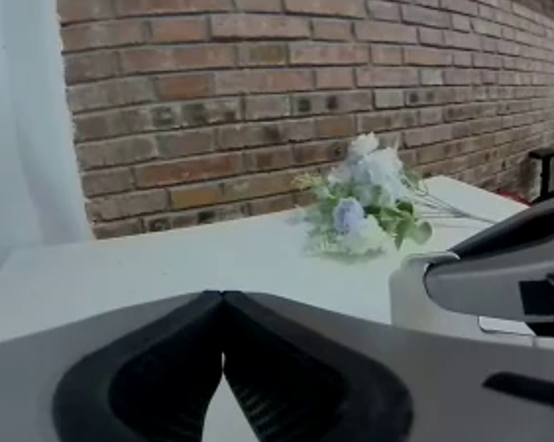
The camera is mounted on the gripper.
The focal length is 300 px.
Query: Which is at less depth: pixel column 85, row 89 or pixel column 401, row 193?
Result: Pixel column 401, row 193.
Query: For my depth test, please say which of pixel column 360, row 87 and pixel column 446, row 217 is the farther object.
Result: Pixel column 360, row 87.
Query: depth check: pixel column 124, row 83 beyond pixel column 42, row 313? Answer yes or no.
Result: Yes.
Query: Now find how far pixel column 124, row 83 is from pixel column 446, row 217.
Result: 59.4cm.
